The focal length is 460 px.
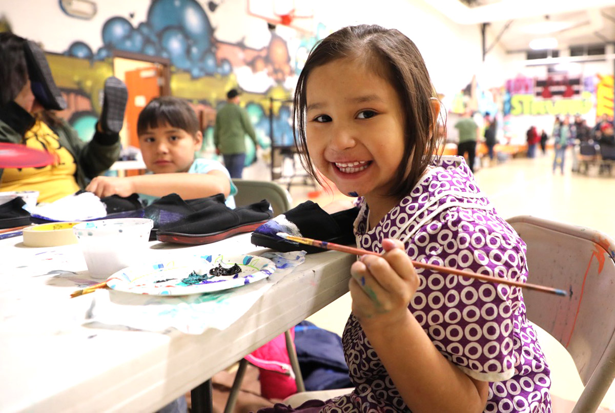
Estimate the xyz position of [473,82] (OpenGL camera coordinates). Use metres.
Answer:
(5.46, 4.08, -15.12)

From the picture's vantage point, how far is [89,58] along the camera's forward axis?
4891mm

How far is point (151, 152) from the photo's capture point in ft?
5.47

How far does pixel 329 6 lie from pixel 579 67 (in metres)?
15.4

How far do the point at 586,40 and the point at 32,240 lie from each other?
21.5 m

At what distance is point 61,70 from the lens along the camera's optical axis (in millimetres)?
4598

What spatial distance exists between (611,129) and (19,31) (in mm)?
10848

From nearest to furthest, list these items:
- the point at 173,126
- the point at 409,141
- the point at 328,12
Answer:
the point at 409,141, the point at 173,126, the point at 328,12

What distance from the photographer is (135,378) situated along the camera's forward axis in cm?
42

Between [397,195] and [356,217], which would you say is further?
[356,217]

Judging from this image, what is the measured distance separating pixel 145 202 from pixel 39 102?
0.84 meters

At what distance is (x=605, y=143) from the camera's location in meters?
9.77

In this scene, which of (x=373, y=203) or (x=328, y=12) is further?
(x=328, y=12)

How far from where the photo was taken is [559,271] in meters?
0.91

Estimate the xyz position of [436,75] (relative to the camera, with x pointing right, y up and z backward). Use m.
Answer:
(3.32, 3.38, -11.88)

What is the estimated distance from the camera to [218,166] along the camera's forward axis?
1.65 metres

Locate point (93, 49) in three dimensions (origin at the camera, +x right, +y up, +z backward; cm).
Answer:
(-230, 168, -493)

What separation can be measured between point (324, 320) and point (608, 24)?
1765 cm

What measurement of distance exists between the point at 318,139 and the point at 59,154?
4.87ft

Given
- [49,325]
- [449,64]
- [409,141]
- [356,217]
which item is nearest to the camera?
[49,325]

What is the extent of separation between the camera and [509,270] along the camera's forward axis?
2.13ft

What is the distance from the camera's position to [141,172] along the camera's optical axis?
505 cm

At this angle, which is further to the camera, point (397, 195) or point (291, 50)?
point (291, 50)
